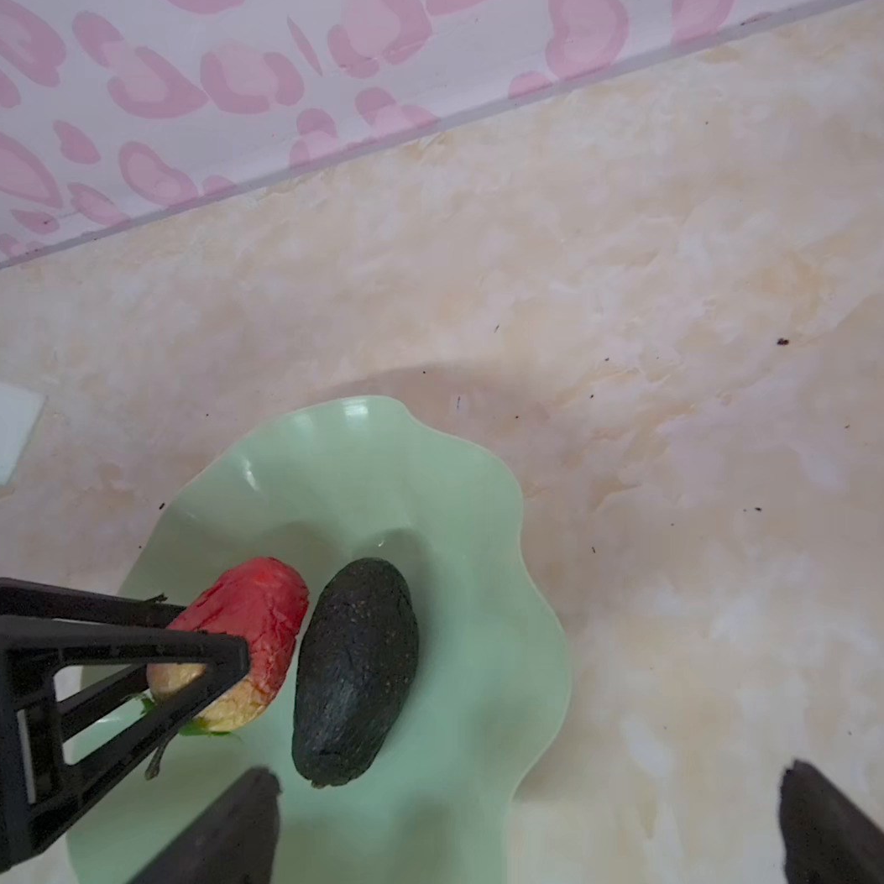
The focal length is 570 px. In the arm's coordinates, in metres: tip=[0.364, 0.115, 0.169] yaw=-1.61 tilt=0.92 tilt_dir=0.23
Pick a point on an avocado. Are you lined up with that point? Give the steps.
Avocado: at (357, 651)
Spot straight below the gripper: (643, 758)
Offset right in the picture ≈ -0.107 m
Offset up in the picture ≈ 0.039 m
Picture right, in the arm's axes = (cos(yaw), sin(yaw)) = (cos(-1.61), sin(-1.61)) = (-0.039, -0.999)
Picture up, in the arm's axes = (-sin(yaw), cos(yaw)) = (0.999, -0.039)
Move = offset right * picture right + offset up * picture up = -0.107 * (-0.039, -0.999) + 0.039 * (0.999, -0.039) = (0.043, 0.105) m
Goal = tip + move = (0.364, 0.115) + (0.043, 0.105) = (0.407, 0.220) m
Distance to move = sqrt(0.043^2 + 0.105^2) = 0.113 m
Lined up (within 0.02 m)? 0.113 >= 0.02, so no
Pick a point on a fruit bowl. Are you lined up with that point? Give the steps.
Fruit bowl: at (340, 483)
Spot straight below the gripper: (643, 758)
Offset right in the picture ≈ -0.135 m
Offset up in the picture ≈ 0.118 m
Picture right, in the arm's axes = (cos(yaw), sin(yaw)) = (cos(-1.61), sin(-1.61)) = (-0.039, -0.999)
Picture up, in the arm's axes = (-sin(yaw), cos(yaw)) = (0.999, -0.039)
Move = offset right * picture right + offset up * picture up = -0.135 * (-0.039, -0.999) + 0.118 * (0.999, -0.039) = (0.123, 0.130) m
Goal = tip + move = (0.364, 0.115) + (0.123, 0.130) = (0.487, 0.245) m
Distance to move = sqrt(0.123^2 + 0.130^2) = 0.179 m
Lined up (within 0.02 m)? 0.179 >= 0.02, so no
